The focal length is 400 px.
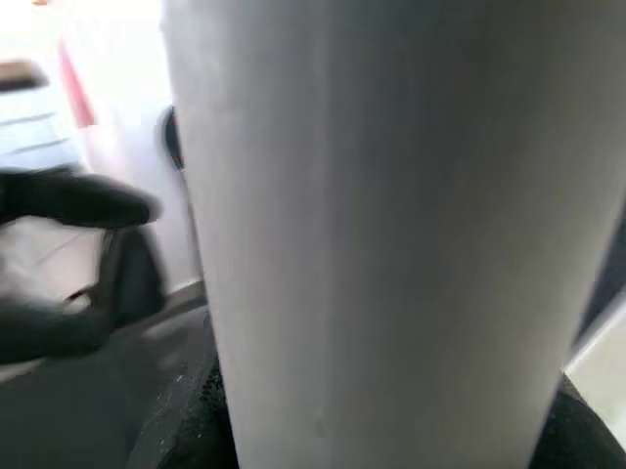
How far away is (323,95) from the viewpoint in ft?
0.148

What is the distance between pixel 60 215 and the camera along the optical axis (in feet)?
0.621

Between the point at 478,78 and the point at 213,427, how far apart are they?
5.9cm

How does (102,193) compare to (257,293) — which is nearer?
(257,293)

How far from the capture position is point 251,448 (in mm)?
64

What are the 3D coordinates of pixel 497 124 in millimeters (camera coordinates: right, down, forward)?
(21, -12, 46)

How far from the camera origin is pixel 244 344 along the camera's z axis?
0.194 ft

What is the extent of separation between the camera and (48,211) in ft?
0.620

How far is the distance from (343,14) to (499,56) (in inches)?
0.70

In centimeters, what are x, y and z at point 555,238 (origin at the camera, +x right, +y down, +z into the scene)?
(3.1, 0.1, 5.1)

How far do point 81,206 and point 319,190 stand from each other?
181 mm

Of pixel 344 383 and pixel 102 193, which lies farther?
pixel 102 193

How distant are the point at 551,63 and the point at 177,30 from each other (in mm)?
43

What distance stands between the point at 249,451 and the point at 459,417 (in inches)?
1.32

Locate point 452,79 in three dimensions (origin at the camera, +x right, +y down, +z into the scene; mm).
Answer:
(15, -17, 44)

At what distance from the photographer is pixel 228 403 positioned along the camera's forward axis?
0.203ft

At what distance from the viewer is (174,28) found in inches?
1.86

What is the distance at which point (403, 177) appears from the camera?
0.153ft

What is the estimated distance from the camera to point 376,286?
5.1cm

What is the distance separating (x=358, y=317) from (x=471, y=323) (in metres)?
0.015

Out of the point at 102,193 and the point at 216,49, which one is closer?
the point at 216,49
